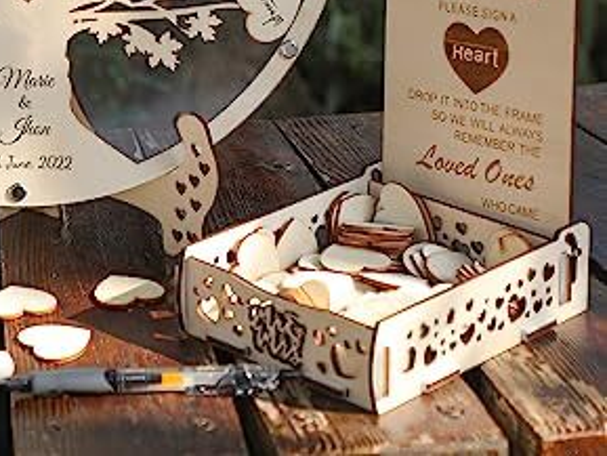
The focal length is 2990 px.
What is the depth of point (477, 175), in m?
1.660
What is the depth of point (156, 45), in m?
1.703
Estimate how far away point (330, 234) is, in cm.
165.8
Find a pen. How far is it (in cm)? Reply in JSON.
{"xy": [150, 381], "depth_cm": 152.1}
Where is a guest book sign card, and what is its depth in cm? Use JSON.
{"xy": [482, 76], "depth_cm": 165.5}
